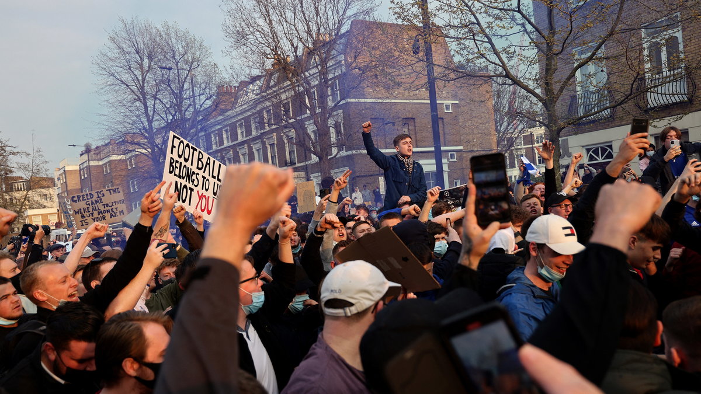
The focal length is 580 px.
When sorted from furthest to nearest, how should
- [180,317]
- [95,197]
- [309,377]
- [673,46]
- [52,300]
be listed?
[673,46] → [95,197] → [52,300] → [309,377] → [180,317]

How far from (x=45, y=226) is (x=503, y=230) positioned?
277 inches

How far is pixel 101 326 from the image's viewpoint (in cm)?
286

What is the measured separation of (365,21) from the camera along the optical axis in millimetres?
27875

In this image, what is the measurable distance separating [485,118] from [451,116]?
3.30 metres

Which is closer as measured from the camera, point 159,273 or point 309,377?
point 309,377

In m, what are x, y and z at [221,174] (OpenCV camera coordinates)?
(-1.70, -0.29, 7.64)

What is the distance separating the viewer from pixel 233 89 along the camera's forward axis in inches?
1259

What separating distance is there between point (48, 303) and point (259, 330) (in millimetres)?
1763

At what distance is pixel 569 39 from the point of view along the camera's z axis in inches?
635

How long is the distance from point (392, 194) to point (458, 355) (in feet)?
24.2

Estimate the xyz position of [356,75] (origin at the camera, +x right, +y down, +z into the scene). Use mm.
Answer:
(279, -6106, 29016)

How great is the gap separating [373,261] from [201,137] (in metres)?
41.5

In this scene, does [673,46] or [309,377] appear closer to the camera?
[309,377]

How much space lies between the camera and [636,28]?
1398 cm

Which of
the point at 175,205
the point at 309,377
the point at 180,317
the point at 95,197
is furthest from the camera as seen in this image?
the point at 95,197

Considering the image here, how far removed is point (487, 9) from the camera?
15.2 m

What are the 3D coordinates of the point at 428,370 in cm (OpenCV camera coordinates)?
(20, 44, 145)

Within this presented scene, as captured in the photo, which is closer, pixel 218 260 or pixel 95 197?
pixel 218 260

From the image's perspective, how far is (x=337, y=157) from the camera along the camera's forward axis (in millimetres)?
39938

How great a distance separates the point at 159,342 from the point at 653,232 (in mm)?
3409

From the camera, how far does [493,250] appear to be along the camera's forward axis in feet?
16.1

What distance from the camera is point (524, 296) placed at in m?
3.61
